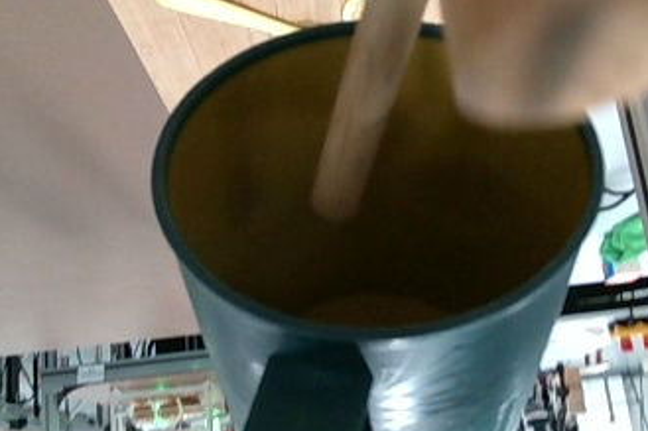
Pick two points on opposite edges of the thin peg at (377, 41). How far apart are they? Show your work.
Actual span ≈ 1.0 cm
Edge pixels: (356, 35), (412, 51)
Apparent span = √((412 - 356)² + (51 - 35)²) = 58 px
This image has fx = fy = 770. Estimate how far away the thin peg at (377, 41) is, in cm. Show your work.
Depth = focal length × actual span / apparent span = 770 × 1.0 / 58 = 13.3 cm
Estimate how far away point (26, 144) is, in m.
0.718
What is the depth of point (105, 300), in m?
1.346
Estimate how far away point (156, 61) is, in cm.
57.9
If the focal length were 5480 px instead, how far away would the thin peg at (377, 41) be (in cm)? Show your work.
Depth = focal length × actual span / apparent span = 5480 × 1.0 / 58 = 94.5 cm
